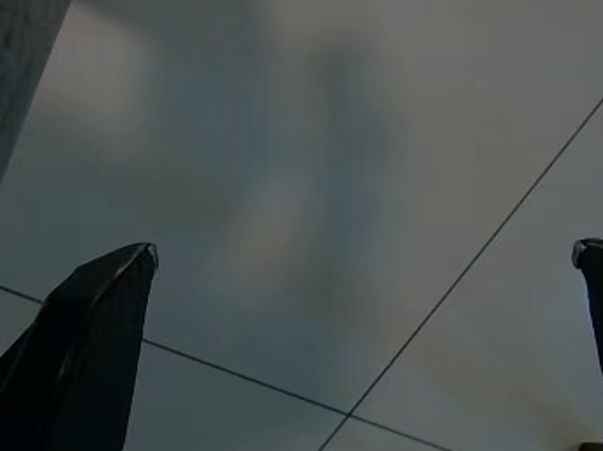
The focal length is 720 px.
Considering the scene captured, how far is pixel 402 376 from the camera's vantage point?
847 millimetres

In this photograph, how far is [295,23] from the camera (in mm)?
588

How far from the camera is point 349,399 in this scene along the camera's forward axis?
860 mm

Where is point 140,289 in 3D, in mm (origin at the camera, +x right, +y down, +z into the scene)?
(-23, 9, 106)

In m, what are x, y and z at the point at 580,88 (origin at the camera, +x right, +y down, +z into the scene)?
(0.273, -0.134, 0.696)

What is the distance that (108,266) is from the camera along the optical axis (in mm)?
100

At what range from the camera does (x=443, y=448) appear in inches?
36.44

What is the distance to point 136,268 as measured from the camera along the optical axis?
0.343 ft

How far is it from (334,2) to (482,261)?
336mm

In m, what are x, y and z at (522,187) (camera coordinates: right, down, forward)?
(0.225, -0.039, 0.737)

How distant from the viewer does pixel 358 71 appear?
624mm

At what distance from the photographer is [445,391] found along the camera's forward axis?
0.877m

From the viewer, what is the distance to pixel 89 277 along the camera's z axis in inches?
3.79
